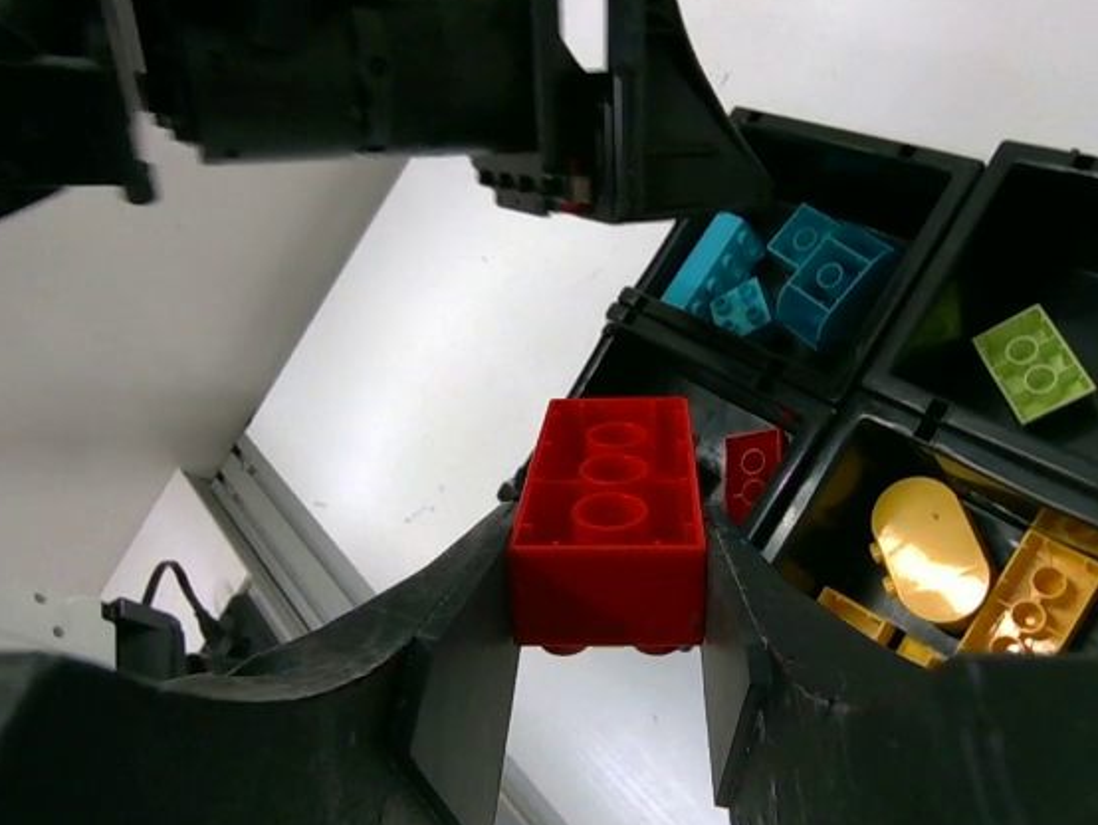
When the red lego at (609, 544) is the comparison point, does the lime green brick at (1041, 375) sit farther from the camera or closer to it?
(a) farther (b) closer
a
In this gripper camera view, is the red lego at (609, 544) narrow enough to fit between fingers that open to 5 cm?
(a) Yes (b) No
a
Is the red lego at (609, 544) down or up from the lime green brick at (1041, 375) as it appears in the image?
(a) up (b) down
b
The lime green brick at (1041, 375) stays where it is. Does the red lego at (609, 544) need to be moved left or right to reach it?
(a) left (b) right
b
